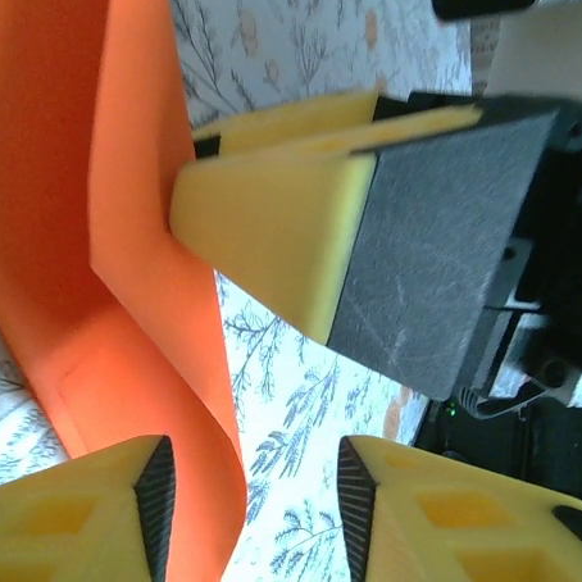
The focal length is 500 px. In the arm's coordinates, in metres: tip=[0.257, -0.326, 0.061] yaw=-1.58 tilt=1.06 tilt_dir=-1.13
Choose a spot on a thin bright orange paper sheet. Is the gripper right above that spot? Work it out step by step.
Thin bright orange paper sheet: at (24, 82)
Where the gripper would land: (96, 418)
Gap right in the image ≈ -0.017 m
Gap up in the image ≈ 0.073 m
Image right, in the arm's axes = (cos(yaw), sin(yaw)) = (cos(-1.58), sin(-1.58)) = (-0.009, -1.000)
Image up, in the arm's axes = (-sin(yaw), cos(yaw)) = (1.000, -0.009)
Move = gap right × image right + gap up × image up = -0.017 × (-0.009, -1.000) + 0.073 × (1.000, -0.009) = (0.073, 0.016) m
Goal = tip + move = (0.257, -0.326) + (0.073, 0.016) = (0.330, -0.310) m
Distance to move = √(0.073² + 0.016²) = 0.075 m
Lined up (within 0.02 m)? 0.075 ≥ 0.02, so no
